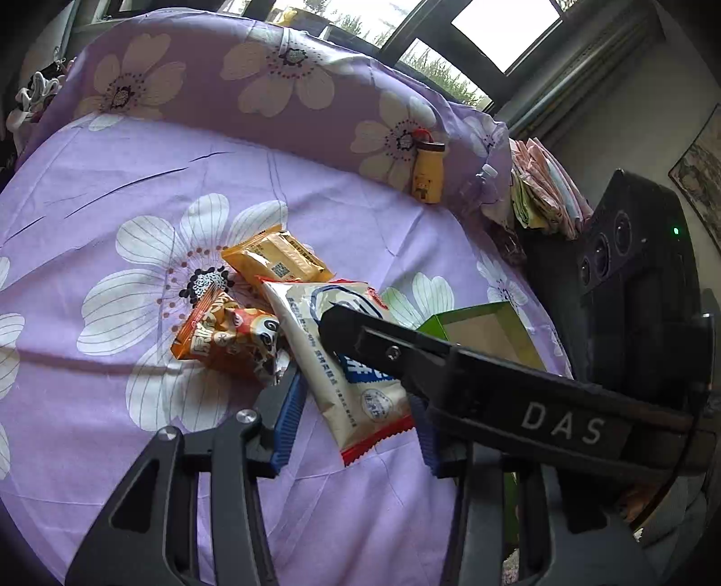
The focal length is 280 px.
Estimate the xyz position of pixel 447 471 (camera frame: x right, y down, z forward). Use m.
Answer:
(0.023, 0.046, 0.059)

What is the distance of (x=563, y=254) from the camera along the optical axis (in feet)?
2.410

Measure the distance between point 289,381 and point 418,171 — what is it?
56.1 cm

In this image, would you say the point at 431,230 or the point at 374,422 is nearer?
the point at 374,422

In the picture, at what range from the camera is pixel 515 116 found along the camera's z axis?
1017mm

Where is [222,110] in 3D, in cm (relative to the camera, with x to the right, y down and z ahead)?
(-23.5, -31.2, 34.6)

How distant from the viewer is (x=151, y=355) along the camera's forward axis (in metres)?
0.160

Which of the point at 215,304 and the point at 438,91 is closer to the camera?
the point at 215,304

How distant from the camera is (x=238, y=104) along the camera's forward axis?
35.3 cm

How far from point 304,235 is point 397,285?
130 mm

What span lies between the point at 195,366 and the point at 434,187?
1.811ft

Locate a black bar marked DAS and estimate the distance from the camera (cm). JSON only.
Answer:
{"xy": [496, 397], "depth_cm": 4.5}

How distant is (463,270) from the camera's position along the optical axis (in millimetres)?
485

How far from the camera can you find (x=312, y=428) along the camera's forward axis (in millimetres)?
200

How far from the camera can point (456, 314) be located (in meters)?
0.283

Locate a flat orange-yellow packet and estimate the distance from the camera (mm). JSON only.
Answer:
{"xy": [274, 262], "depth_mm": 242}

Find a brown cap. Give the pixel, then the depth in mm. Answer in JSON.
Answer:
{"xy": [430, 147], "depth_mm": 501}

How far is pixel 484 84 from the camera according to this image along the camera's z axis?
98.6 cm

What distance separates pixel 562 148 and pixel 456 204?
3.511 ft

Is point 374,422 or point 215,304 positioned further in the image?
point 215,304

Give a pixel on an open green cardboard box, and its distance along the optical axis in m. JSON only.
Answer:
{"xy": [487, 325], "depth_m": 0.393}
